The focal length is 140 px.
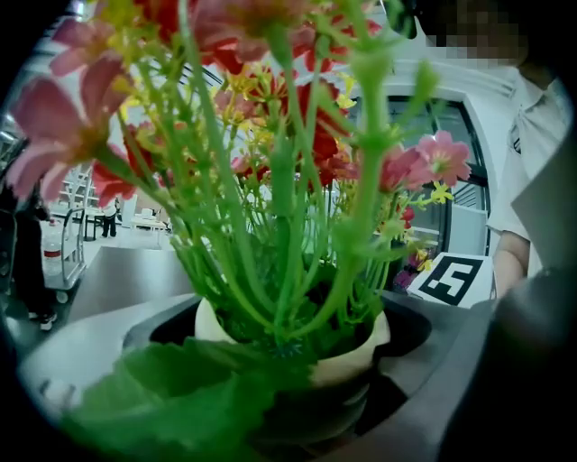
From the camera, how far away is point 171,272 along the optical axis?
0.480 m

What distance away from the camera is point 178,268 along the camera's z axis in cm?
53.4

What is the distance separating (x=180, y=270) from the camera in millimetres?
526

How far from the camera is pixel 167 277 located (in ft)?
1.403
